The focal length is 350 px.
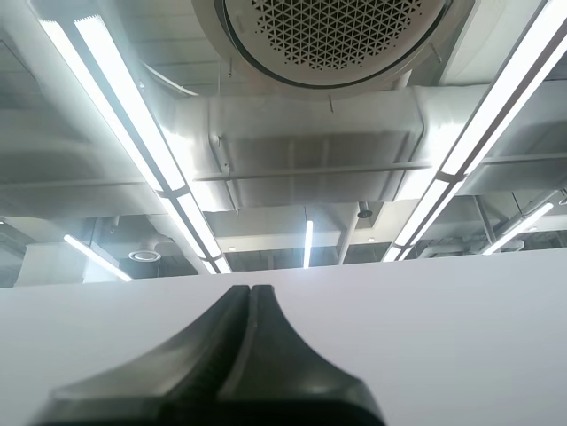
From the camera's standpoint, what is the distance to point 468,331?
1.747 ft

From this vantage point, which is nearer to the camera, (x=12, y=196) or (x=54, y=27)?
(x=54, y=27)

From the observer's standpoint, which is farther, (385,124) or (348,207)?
(348,207)

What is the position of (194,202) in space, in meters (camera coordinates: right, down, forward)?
(-0.713, -0.069, 2.580)

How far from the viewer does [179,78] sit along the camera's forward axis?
308.1cm

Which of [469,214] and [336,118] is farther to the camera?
[469,214]

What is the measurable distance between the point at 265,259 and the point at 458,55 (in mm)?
3593

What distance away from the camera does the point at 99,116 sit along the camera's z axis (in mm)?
2031

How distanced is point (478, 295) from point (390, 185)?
227.1 cm

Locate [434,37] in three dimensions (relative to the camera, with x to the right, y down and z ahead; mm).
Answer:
(593, -713, 1397)

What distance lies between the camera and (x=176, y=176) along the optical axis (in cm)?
226.4

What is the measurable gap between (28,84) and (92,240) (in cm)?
155.5

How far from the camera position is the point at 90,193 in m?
2.729

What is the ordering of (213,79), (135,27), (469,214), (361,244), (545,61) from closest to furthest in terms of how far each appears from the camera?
1. (545,61)
2. (135,27)
3. (213,79)
4. (469,214)
5. (361,244)

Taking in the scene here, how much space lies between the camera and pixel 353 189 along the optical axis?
2794mm

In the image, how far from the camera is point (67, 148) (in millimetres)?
2261

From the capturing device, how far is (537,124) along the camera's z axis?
218.3 centimetres

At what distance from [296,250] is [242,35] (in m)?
3.740

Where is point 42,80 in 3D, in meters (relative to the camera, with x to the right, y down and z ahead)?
(-1.305, -0.694, 1.796)

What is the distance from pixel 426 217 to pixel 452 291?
8.242 ft

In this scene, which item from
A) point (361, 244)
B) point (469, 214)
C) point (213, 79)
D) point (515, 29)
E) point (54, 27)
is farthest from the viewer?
point (361, 244)

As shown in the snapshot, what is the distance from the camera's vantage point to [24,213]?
3005mm

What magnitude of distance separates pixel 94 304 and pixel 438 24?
1.495m
